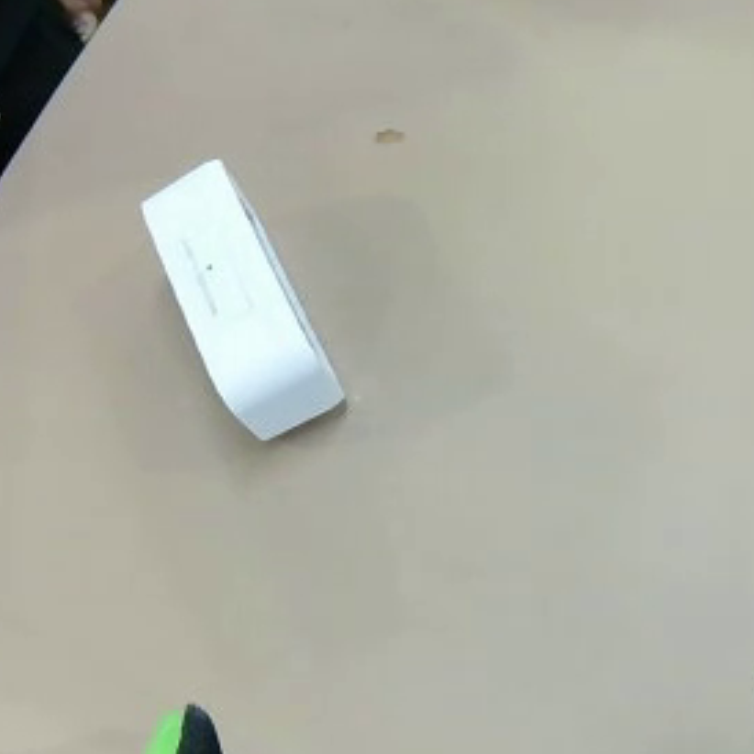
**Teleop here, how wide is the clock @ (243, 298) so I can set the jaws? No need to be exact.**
About 5 cm across.

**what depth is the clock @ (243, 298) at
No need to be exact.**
Looks like 45 cm.

